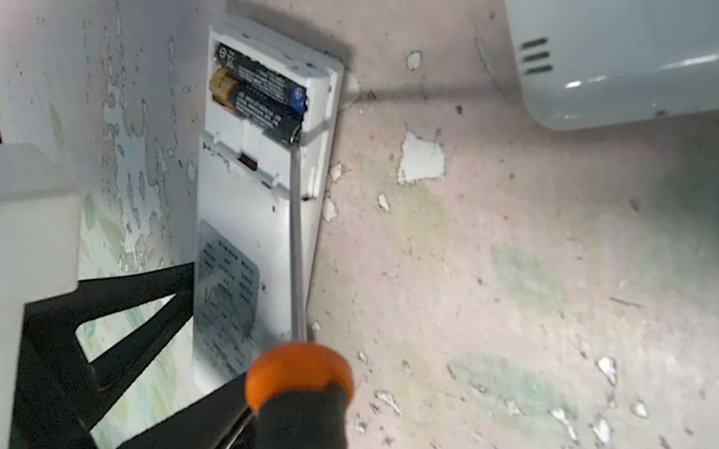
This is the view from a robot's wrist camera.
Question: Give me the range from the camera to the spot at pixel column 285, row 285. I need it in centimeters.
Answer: That's 18.7 cm.

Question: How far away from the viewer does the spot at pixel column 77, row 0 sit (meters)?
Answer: Roughly 0.264 m from the viewpoint.

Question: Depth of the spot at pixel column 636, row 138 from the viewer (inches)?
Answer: 4.7 in from the camera.

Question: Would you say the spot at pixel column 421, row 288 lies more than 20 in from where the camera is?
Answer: no

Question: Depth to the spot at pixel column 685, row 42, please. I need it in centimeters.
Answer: 9.4 cm.

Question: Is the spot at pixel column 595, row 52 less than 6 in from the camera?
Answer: yes

